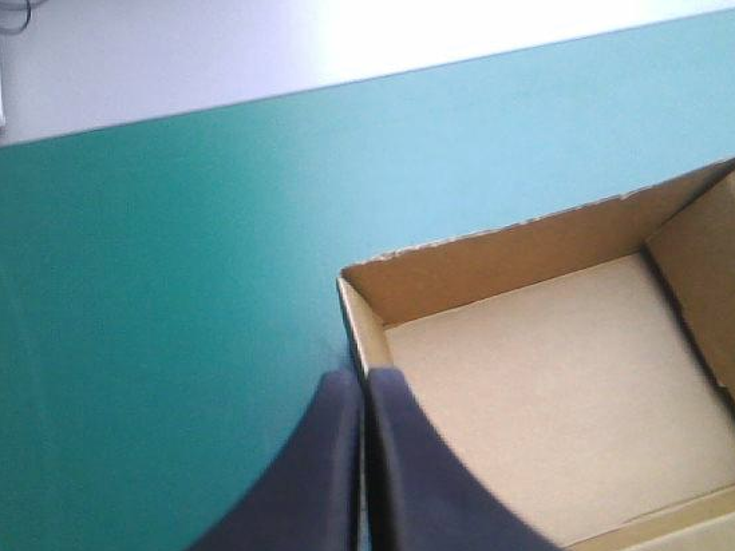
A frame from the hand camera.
Question: How far do you reckon the box @ column 576, row 384 is from the spot at pixel column 383, row 421 (centimeters)?
Answer: 41.8cm

